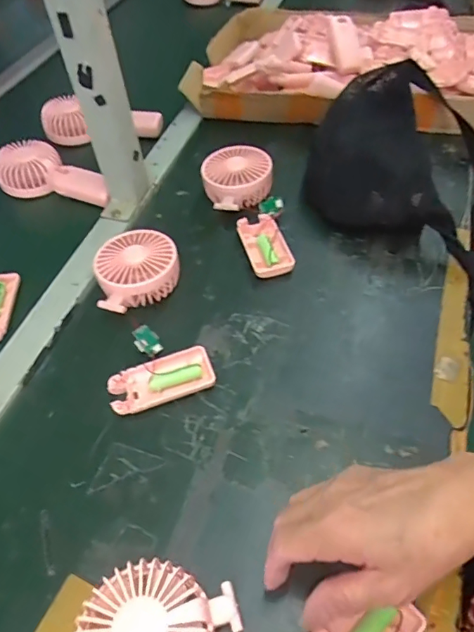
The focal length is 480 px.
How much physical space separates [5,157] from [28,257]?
17.0cm

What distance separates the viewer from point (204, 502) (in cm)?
37.9

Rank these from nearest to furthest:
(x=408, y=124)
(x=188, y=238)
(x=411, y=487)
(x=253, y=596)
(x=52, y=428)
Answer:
(x=411, y=487) → (x=253, y=596) → (x=52, y=428) → (x=188, y=238) → (x=408, y=124)

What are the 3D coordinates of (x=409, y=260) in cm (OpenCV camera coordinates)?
(19.1, -6.2, 52.8)

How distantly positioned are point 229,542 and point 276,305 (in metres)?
0.24

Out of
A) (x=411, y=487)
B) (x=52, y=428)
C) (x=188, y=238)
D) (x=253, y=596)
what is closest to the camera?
(x=411, y=487)

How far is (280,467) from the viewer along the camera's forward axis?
38.7cm

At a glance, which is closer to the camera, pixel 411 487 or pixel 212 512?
pixel 411 487

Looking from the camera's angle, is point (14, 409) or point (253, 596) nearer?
point (253, 596)

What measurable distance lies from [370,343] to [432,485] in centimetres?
21.0

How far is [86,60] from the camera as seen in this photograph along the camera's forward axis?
0.48m

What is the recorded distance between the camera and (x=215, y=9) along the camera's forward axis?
3.780 feet

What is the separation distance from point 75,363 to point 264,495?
228 millimetres

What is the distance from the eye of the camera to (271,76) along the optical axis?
700mm

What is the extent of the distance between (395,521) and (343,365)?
205mm

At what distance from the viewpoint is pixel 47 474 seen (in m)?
0.40

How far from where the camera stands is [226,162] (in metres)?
0.60

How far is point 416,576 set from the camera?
0.26 metres

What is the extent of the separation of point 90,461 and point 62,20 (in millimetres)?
413

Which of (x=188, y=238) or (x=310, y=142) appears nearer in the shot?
(x=188, y=238)

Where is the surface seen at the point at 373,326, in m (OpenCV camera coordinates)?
(0.137, 0.011, 0.476)

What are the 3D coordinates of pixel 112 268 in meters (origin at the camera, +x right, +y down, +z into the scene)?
(-0.129, -0.049, 0.496)

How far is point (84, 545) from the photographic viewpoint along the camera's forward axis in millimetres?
366
